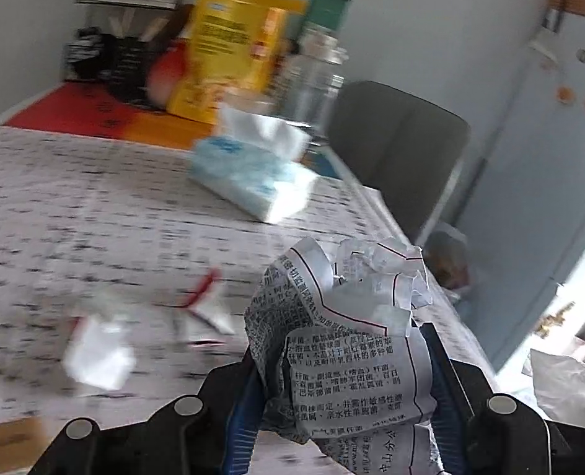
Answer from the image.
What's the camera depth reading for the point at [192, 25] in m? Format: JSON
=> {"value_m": 0.631}
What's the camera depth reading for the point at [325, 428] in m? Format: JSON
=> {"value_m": 0.092}
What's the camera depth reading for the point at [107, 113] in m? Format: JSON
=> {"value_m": 0.633}
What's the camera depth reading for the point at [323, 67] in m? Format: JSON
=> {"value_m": 0.646}
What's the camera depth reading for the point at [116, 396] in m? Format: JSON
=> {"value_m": 0.211}
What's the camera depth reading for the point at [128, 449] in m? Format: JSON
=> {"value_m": 0.072}
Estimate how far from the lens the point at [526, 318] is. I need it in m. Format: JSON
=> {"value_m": 1.047}
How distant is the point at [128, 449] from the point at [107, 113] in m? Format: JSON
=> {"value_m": 0.701}
